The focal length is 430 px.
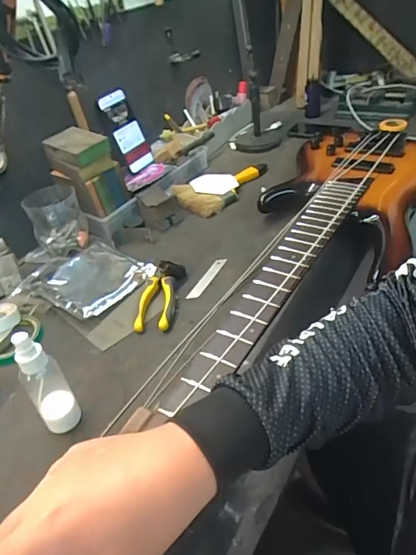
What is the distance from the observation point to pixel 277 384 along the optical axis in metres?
0.324

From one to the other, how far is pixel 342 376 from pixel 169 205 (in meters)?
0.529

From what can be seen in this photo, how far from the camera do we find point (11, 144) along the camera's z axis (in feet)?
2.280

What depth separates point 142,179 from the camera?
2.776ft

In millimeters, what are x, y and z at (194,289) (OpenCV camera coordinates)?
(-21, 18, 659)

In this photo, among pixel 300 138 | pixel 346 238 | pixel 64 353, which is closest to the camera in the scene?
pixel 64 353

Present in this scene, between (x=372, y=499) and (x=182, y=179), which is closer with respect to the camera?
(x=372, y=499)

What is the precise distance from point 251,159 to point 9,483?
0.843 m

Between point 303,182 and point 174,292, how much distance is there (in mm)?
320

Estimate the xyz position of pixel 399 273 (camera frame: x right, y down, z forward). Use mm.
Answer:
(180, -4, 403)

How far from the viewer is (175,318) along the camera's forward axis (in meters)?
0.606

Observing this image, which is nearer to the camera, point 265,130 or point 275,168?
point 275,168

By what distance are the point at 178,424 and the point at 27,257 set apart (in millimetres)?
579

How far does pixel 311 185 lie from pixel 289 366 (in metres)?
0.491

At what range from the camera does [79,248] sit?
77.3 centimetres

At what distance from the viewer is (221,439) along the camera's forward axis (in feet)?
0.965

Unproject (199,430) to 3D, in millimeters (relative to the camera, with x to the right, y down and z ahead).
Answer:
(-6, 108, 301)

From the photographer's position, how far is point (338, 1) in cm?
122.6

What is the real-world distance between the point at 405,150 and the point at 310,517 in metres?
0.857

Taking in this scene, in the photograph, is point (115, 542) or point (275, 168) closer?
point (115, 542)

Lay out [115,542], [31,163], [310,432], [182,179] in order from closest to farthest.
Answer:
1. [115,542]
2. [310,432]
3. [31,163]
4. [182,179]

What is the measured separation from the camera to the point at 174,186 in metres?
0.864

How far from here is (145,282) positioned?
0.666 meters
